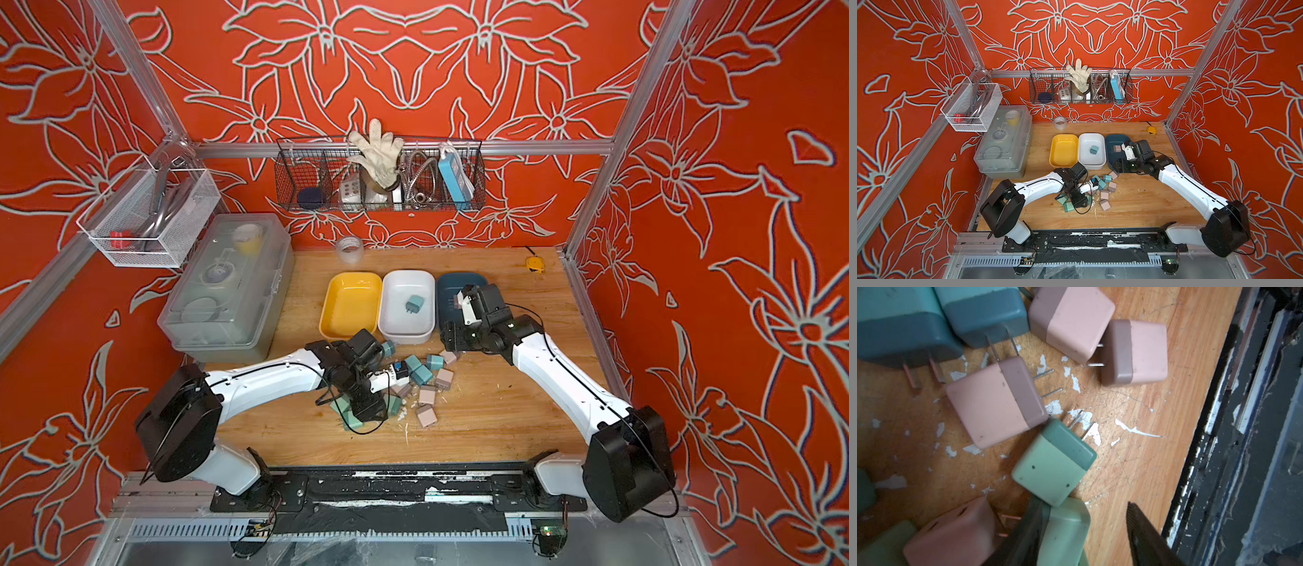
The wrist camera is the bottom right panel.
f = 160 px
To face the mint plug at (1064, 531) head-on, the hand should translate 1.2 cm to the left and 2.3 cm down.
